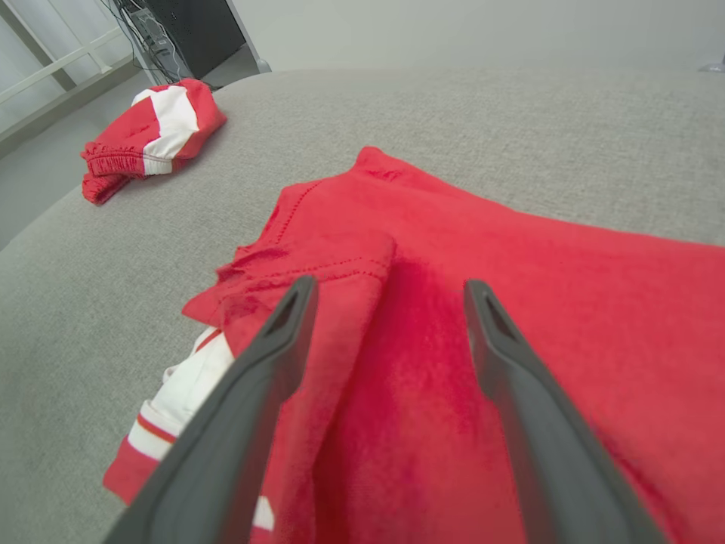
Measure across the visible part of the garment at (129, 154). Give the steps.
Actual size: about 15.6 cm
Edges: (82, 192), (210, 90)
Apparent size = sqrt((210 - 82)^2 + (192 - 90)^2) = 164 px
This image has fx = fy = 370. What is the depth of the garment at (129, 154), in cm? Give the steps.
Distance = focal length * actual size / apparent size = 370 * 15.6 / 164 = 35.2 cm
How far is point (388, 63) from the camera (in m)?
0.727
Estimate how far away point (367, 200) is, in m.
0.183
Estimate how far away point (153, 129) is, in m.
0.347
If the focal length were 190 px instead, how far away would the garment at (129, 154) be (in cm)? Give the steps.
Distance = focal length * actual size / apparent size = 190 * 15.6 / 164 = 18.1 cm
